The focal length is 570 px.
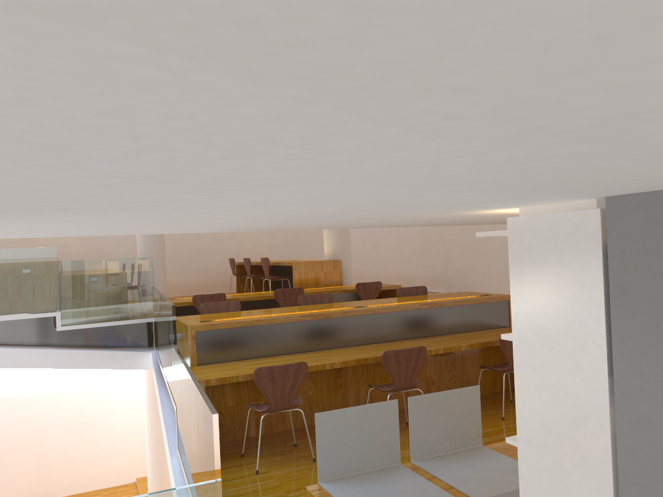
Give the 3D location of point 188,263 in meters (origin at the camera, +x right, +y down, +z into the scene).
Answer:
(-2.78, 0.28, 11.12)

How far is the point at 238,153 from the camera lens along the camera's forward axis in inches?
22.9

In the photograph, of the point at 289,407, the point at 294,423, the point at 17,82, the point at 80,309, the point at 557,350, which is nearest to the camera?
the point at 17,82

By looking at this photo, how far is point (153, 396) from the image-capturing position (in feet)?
29.5

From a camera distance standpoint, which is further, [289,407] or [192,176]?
[289,407]

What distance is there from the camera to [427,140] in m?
0.56

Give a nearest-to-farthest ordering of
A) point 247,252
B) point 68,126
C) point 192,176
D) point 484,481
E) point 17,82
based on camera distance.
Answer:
point 17,82 → point 68,126 → point 192,176 → point 484,481 → point 247,252

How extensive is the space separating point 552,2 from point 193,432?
10.8ft

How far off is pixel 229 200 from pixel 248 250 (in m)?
10.6

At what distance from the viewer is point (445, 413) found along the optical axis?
9.99 ft

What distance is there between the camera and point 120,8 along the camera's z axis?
0.77 feet

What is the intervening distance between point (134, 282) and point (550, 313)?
6.38 m

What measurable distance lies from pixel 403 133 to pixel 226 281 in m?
11.1

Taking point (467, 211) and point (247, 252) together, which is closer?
point (467, 211)

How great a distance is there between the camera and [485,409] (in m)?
4.99

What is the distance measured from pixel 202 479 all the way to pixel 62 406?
8506 mm

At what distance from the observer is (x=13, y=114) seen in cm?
39

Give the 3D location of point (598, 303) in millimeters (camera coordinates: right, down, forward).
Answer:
(689, 143, 1482)

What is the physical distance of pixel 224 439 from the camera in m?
4.44

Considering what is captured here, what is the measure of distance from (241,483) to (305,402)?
119 centimetres

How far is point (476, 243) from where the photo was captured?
837 centimetres

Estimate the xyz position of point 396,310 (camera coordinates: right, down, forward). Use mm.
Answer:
(583, 554, 5148)

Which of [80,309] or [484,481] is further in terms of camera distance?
[80,309]
